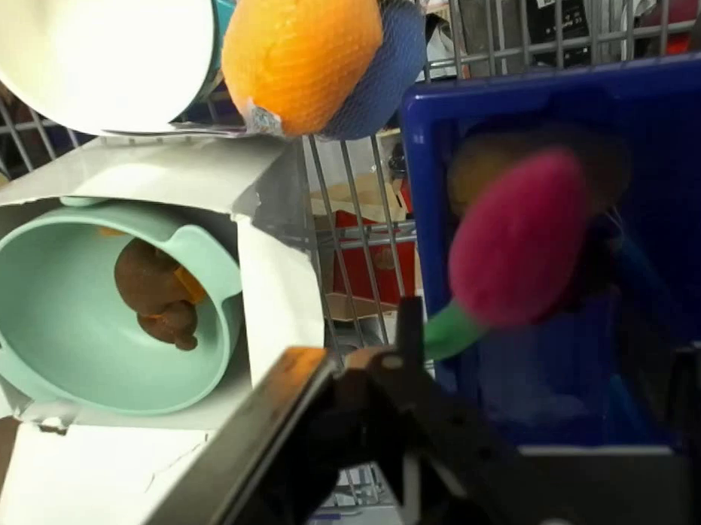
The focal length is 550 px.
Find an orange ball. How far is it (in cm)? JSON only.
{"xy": [300, 46], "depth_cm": 22.2}
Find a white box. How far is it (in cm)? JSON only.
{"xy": [89, 474], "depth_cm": 30.2}
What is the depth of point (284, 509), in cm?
10.3
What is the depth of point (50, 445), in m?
0.302
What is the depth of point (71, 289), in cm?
28.9
